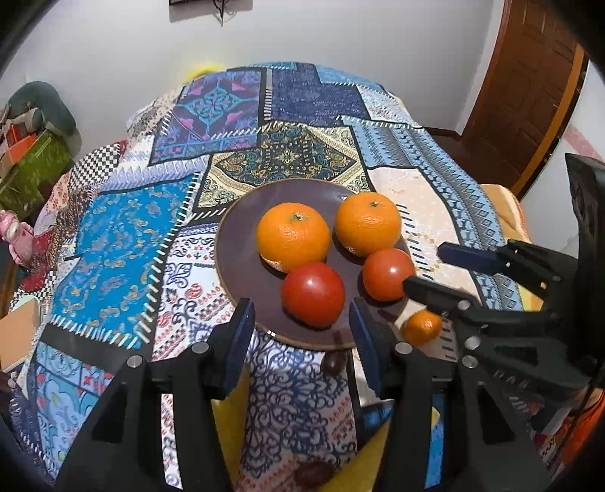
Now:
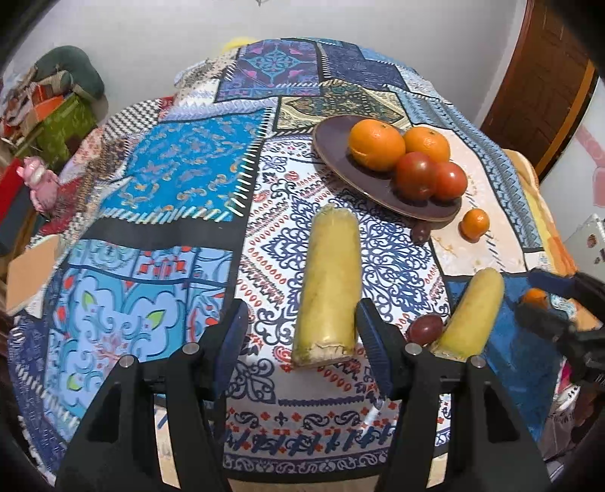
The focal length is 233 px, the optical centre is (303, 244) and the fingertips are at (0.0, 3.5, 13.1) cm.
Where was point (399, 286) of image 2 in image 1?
[294, 428]
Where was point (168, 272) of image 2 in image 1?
[101, 390]
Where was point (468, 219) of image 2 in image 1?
[412, 327]
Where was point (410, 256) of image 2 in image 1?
[314, 393]
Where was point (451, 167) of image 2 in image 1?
[394, 256]
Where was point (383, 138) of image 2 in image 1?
[295, 235]
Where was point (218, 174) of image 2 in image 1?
[132, 284]
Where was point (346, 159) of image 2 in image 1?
[257, 256]
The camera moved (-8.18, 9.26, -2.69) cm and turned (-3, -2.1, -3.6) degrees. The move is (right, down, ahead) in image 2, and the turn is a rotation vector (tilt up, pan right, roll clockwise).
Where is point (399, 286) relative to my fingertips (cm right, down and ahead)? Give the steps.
Same point in image 1: (294, 428)
Lens distortion: too large to triangulate
Estimated depth ≈ 16.2 cm
Right of the camera ≈ 7.2 cm
Down from the camera ≈ 3.2 cm
Offset = (right, down, depth) - fingertips = (7.2, 3.2, 16.2) - (0.0, 3.5, 13.1) = (7.2, -0.3, 3.1) cm
Between the fingers? no
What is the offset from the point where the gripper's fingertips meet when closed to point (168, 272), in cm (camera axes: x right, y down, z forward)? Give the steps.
Same point in image 1: (101, 390)
Lens distortion: too large to triangulate
Estimated depth ≈ 15.5 cm
Right of the camera ≈ -10.3 cm
Down from the camera ≈ 2.2 cm
Offset = (right, down, depth) - fingertips = (-10.3, 2.2, 15.5) - (0.0, 3.5, 13.1) = (-10.3, -1.3, 2.4) cm
Between the fingers? no
